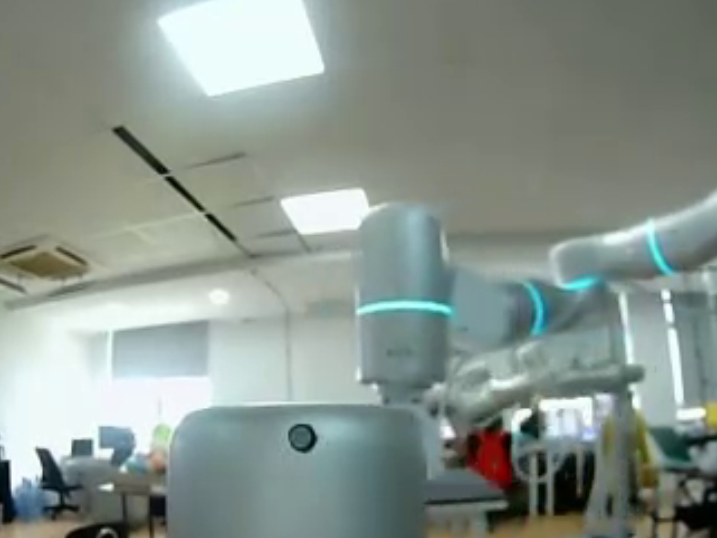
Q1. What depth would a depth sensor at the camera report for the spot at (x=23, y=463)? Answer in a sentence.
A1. The camera's distance to the spot at (x=23, y=463) comes out to 3.97 metres.

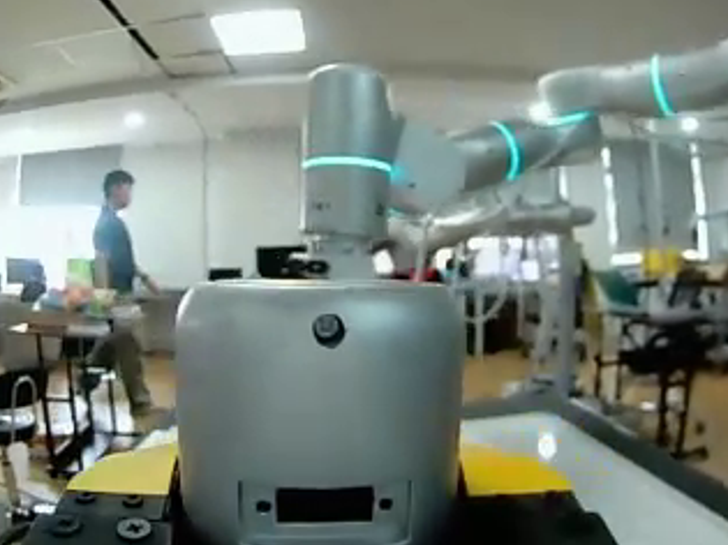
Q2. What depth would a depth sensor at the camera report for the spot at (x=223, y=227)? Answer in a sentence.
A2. The camera's distance to the spot at (x=223, y=227) comes out to 4.76 metres.

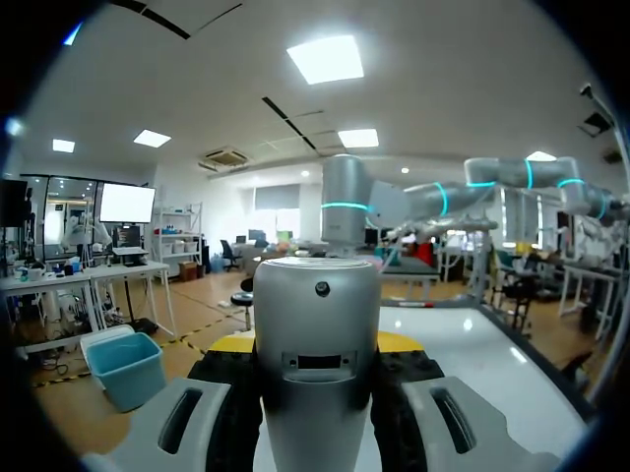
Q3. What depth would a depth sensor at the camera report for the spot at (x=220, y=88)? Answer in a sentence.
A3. The camera's distance to the spot at (x=220, y=88) comes out to 1.63 metres.

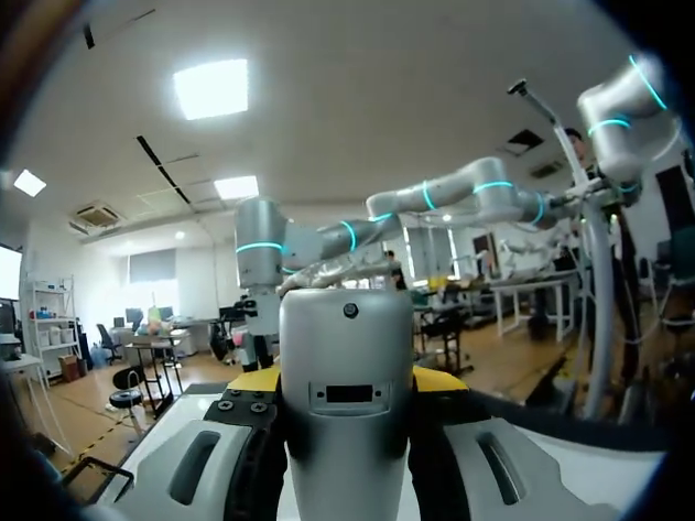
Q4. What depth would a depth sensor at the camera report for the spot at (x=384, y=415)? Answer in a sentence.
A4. The camera's distance to the spot at (x=384, y=415) comes out to 0.07 metres.

